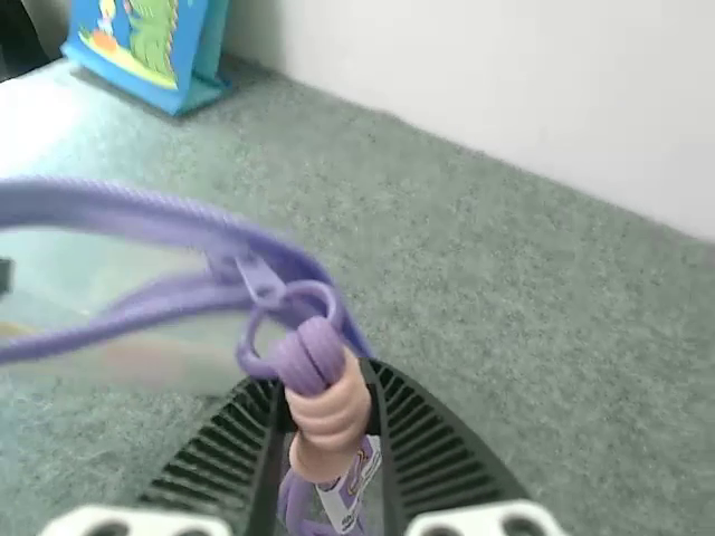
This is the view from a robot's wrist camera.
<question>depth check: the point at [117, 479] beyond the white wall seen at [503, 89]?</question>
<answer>no</answer>
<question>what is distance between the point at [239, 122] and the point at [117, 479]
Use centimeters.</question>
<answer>roughly 35.1 centimeters</answer>
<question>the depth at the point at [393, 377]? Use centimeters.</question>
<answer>roughly 11.8 centimeters</answer>
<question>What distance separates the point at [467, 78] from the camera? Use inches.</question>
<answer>roughly 18.3 inches</answer>
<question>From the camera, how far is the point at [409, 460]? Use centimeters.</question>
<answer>roughly 9.3 centimeters</answer>
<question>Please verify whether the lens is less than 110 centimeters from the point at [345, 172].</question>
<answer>yes</answer>
